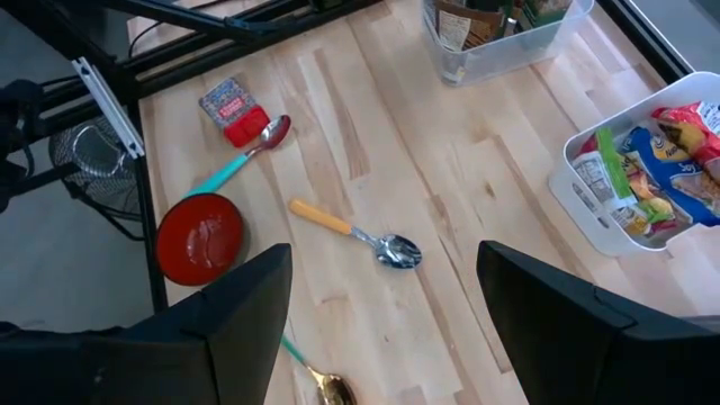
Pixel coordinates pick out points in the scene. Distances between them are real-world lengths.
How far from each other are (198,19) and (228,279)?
1.832ft

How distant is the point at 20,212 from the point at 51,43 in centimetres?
155.7

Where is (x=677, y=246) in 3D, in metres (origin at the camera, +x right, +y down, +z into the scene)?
(0.366, 0.053, 0.414)

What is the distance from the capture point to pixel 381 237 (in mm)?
463

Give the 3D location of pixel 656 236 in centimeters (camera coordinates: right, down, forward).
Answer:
(27.7, 3.3, 33.6)

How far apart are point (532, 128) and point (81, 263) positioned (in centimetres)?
168.2

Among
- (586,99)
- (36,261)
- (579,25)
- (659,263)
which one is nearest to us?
(659,263)

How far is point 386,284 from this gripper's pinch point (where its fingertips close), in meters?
0.351

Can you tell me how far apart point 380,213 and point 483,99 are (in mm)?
218

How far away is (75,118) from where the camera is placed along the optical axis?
60.6 cm

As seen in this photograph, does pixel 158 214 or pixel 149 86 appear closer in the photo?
pixel 158 214

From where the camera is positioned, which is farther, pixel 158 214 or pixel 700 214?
pixel 158 214

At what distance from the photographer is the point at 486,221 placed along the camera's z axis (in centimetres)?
45.7

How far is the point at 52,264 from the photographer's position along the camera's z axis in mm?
1468

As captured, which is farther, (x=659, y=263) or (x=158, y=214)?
(x=158, y=214)

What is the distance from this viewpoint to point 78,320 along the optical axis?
137.0 centimetres

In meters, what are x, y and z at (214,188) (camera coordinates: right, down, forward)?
(-0.204, -0.018, 0.522)

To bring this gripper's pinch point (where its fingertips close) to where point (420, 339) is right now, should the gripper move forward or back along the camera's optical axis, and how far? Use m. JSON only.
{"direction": "forward", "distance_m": 0.313}

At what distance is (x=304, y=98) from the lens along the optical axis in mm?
560

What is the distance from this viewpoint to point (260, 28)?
57.9 cm

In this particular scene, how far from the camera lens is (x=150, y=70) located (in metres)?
0.618

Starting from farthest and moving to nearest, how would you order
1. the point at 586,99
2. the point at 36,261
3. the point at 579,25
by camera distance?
the point at 36,261 > the point at 579,25 > the point at 586,99

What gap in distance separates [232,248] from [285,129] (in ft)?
0.607

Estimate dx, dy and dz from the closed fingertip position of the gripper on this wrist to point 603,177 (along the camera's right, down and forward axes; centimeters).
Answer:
(22.6, -4.1, 24.0)

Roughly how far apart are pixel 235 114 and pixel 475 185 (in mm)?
341

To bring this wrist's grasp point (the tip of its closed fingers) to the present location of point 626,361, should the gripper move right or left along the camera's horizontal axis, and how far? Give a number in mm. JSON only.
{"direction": "right", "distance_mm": 31}

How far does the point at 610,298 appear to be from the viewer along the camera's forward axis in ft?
0.230
